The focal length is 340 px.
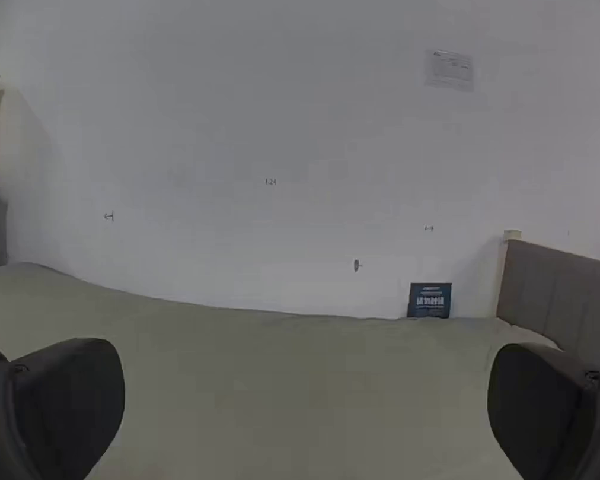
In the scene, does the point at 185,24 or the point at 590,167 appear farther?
the point at 590,167

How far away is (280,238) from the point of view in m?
1.220

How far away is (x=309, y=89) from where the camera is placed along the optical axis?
114.2cm

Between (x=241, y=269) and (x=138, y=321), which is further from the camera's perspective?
(x=241, y=269)

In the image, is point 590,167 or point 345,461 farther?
point 590,167

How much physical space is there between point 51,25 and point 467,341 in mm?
2132

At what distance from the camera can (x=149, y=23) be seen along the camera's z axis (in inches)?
42.68

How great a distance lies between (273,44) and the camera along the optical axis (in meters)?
1.112

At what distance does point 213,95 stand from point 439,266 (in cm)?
107.9

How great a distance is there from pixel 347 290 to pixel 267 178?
1.671ft

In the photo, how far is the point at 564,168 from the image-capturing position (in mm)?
1197

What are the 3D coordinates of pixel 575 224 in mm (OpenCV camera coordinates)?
(1287, -14, 1235)

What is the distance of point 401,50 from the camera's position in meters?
1.120

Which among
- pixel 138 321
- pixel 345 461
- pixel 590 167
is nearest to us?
pixel 345 461

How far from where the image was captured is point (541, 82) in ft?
3.740

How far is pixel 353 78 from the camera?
1.137 m

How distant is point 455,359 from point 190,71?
1.317 meters

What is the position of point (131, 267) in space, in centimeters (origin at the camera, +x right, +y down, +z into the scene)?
(-65.9, 12.6, 123.2)

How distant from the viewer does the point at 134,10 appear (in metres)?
1.071

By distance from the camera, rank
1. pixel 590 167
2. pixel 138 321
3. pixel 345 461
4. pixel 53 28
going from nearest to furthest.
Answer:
pixel 345 461 → pixel 138 321 → pixel 53 28 → pixel 590 167

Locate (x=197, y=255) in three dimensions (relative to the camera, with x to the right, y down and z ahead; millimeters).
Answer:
(-380, 64, 1225)

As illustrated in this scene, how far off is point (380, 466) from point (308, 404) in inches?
8.44

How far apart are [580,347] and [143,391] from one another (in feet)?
3.480
